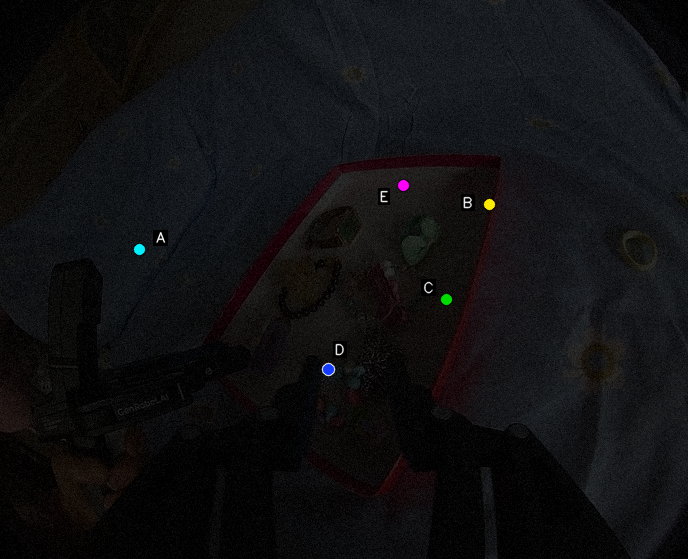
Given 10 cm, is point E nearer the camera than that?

no

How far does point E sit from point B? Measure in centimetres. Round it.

11 cm

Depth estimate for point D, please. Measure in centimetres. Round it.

17 cm

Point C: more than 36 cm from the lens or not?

no

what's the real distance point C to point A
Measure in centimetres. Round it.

74 cm

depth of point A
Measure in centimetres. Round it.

54 cm

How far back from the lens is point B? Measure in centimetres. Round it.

20 cm

